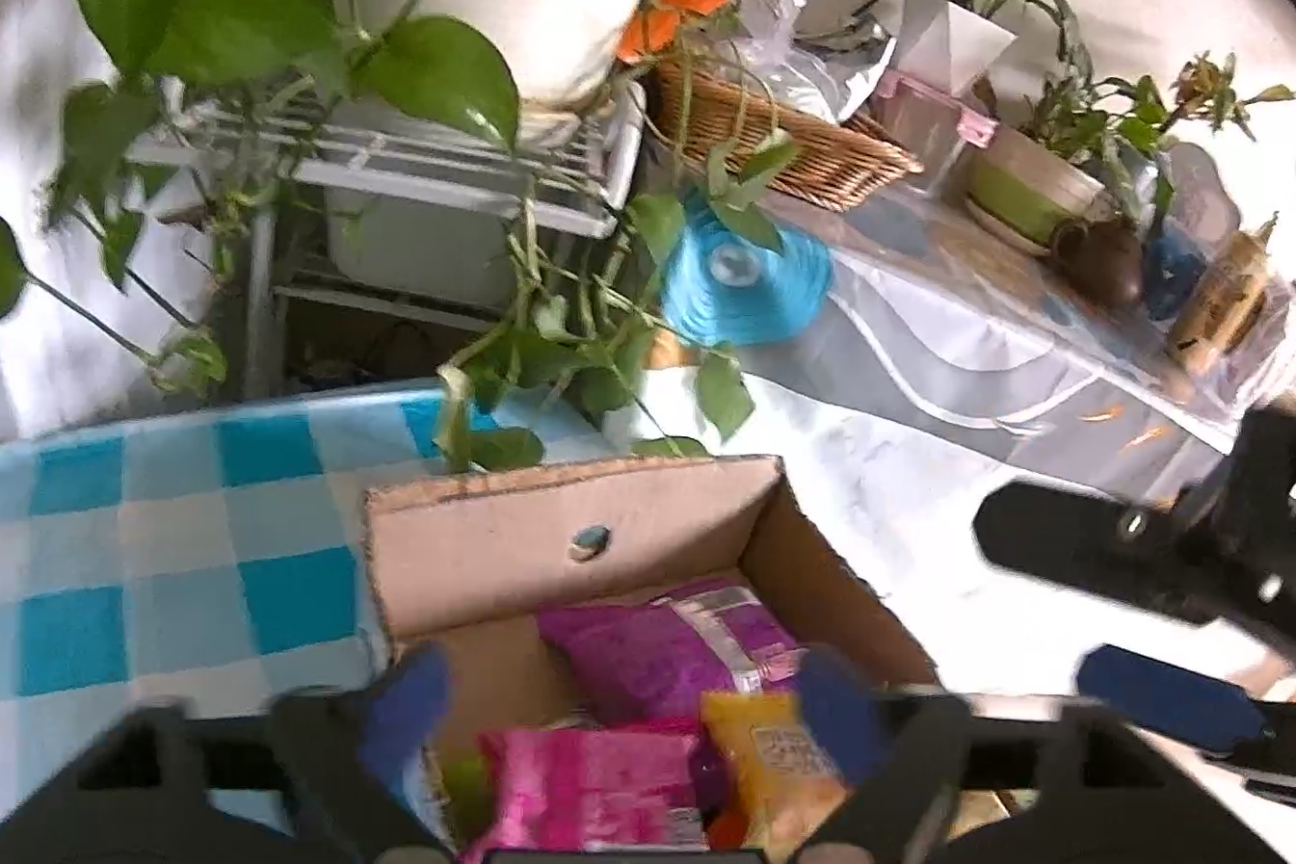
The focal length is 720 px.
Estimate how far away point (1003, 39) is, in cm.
48.2
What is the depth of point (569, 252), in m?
0.345
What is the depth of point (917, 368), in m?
0.441
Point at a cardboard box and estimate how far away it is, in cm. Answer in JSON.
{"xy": [556, 532], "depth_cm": 27.7}
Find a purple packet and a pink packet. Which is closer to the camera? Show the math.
Purple packet: pixel (660, 646), depth ≈ 25.6 cm
Pink packet: pixel (593, 785), depth ≈ 18.8 cm
Compare the depths: 18.8 < 25.6
Answer: pink packet
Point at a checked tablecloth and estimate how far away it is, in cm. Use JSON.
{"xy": [55, 568], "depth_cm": 25.1}
